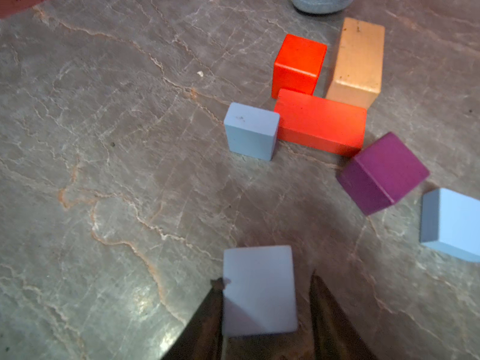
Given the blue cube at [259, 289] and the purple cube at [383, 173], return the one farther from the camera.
The purple cube
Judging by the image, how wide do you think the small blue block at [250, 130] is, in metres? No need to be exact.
Roughly 0.03 metres
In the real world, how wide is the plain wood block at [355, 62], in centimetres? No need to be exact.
Roughly 3 centimetres
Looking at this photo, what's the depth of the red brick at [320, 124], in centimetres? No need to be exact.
Roughly 13 centimetres
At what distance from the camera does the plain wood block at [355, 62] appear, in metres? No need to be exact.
Roughly 0.13 metres
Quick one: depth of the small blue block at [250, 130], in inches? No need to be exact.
Roughly 4 inches
